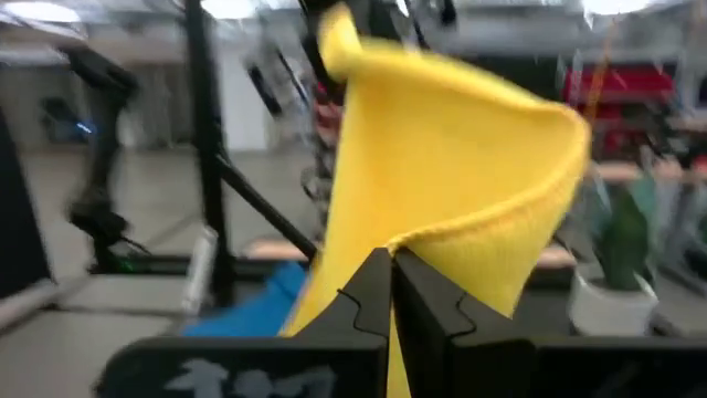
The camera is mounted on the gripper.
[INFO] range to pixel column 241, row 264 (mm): 705
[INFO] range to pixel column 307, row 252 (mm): 659
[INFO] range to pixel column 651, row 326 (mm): 511
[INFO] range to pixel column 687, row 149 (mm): 2038
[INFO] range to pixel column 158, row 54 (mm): 4365
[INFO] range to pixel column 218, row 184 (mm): 634
